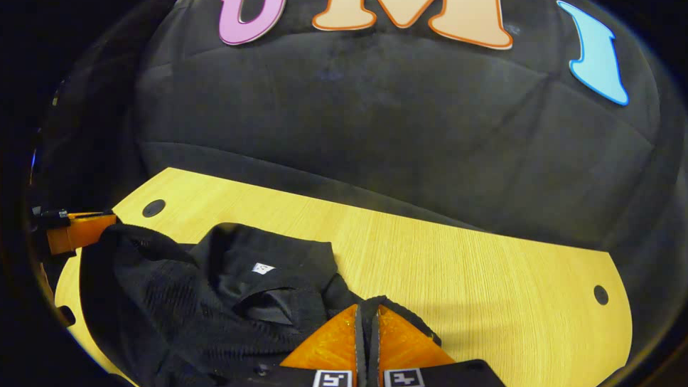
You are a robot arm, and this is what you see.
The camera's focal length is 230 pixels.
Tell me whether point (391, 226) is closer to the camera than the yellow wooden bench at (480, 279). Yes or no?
no
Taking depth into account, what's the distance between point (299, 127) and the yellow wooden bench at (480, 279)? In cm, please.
37.8 centimetres
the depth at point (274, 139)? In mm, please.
420 millimetres
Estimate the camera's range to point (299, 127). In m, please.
0.393 metres
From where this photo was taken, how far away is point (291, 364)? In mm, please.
66 millimetres
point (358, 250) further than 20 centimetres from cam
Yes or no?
yes
